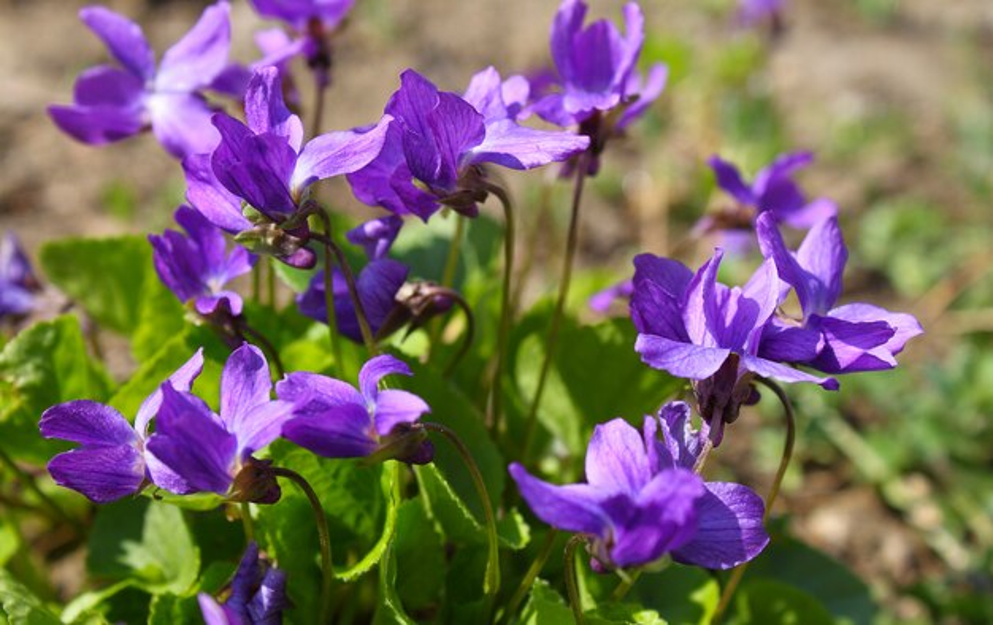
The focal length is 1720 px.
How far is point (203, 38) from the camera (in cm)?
21.3
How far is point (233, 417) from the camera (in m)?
0.17
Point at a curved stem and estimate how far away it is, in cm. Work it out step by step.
Position in the image: (559, 303)
Edges: (524, 459), (587, 151)
Span in the image = √((587 − 524)² + (459 − 151)²) = 314 px
True span ≈ 3.8 cm
Depth = focal length × true span ÷ span in the image = 1720 × 3.8 ÷ 314 = 20.8 cm
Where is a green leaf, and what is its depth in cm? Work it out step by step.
Position in the image: (589, 378)
Edges: (513, 370), (676, 389)
Span in the image = √((676 − 513)² + (389 − 370)²) = 164 px
True span ≈ 2.1 cm
Depth = focal length × true span ÷ span in the image = 1720 × 2.1 ÷ 164 = 22.0 cm
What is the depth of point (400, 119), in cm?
17.6
